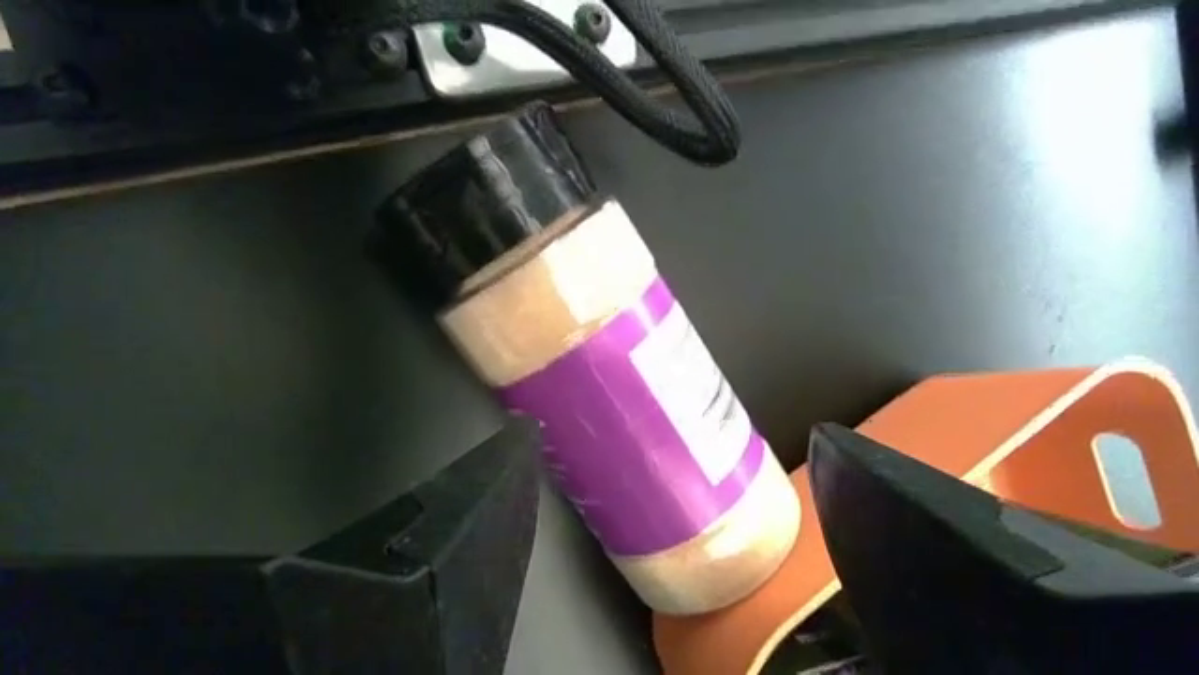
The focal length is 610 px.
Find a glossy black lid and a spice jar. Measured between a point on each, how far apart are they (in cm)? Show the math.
Glossy black lid: pixel (489, 195), depth ~ 12.0 cm
Spice jar: pixel (521, 252), depth ~ 12.2 cm
Gap across the image ~ 1.2 cm
Depth gap = 12.2 - 12.0 = 0.2 cm
Straight-line distance = sqrt(gap across the image**2 + depth gap**2) = sqrt(1.2**2 + 0.2**2) = 1.2 cm
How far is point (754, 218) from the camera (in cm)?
18.6
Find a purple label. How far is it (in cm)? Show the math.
Position in the image: (656, 447)
Edges: (584, 343), (705, 526)
Size in pixels = sqrt((705 - 584)**2 + (526 - 343)**2) = 219 px
Real size ~ 4.9 cm
Depth = focal length * real size / size in pixels = 610 * 4.9 / 219 = 13.6 cm
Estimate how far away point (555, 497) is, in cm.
17.0
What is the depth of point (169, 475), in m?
0.14
